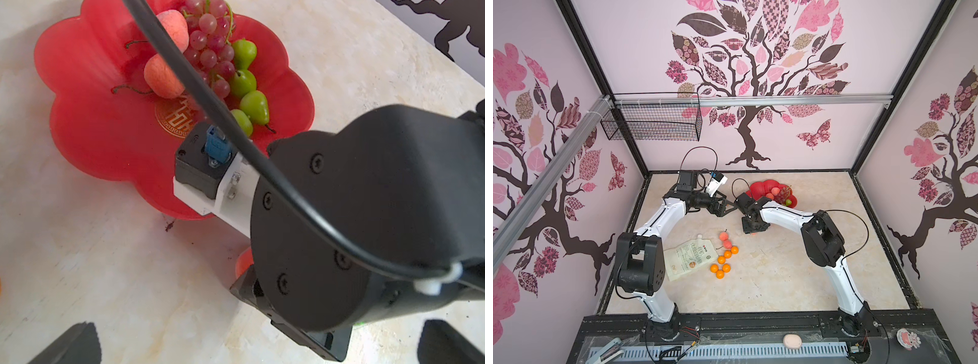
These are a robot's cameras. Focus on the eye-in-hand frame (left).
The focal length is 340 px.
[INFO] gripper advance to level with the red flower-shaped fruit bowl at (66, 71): 22.3 cm
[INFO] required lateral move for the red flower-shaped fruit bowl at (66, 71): left
